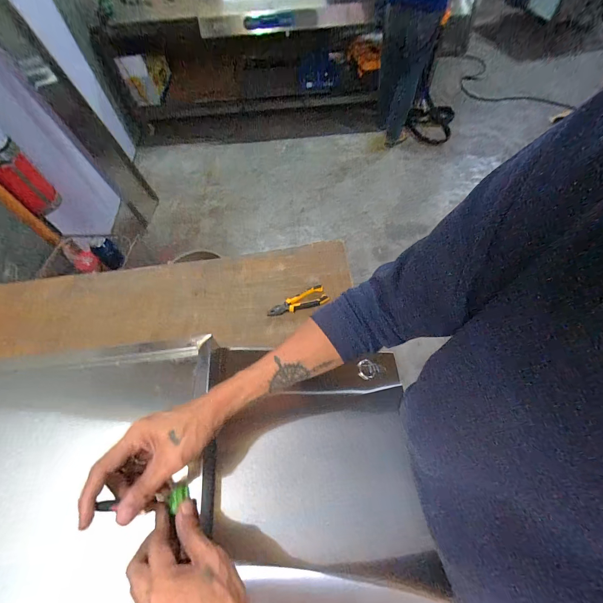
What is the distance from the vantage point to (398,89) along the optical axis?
2.27 meters

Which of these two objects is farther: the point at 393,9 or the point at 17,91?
the point at 393,9

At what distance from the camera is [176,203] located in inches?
83.34

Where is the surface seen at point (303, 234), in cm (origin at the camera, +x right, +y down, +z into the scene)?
(1.0, -41.8, 186.9)

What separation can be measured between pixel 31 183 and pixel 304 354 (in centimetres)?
158.8

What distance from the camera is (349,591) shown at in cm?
48.1

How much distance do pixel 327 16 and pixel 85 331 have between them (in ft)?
8.20

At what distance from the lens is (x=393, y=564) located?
0.51 meters

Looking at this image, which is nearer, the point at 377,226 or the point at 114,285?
the point at 114,285

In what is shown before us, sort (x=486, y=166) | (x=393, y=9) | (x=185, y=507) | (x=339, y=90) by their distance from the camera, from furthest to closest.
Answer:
1. (x=339, y=90)
2. (x=486, y=166)
3. (x=393, y=9)
4. (x=185, y=507)

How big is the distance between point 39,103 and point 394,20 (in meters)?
1.99

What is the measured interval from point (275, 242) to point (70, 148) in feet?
3.64

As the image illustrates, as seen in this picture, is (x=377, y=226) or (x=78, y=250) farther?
(x=377, y=226)

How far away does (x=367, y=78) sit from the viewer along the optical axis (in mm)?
2370

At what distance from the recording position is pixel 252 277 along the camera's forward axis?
819 mm

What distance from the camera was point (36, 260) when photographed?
3.776 feet

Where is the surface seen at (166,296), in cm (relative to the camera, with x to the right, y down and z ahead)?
(-35.2, -1.3, 78.3)

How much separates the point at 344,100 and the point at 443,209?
107.3 cm

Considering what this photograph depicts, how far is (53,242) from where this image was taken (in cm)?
124.9

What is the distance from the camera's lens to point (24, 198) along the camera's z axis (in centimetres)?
128.1

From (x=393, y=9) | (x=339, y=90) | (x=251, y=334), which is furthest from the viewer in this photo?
(x=339, y=90)

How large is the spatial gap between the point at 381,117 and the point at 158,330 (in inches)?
96.06

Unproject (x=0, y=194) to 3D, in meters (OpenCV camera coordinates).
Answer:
(-1.127, -0.403, 1.128)
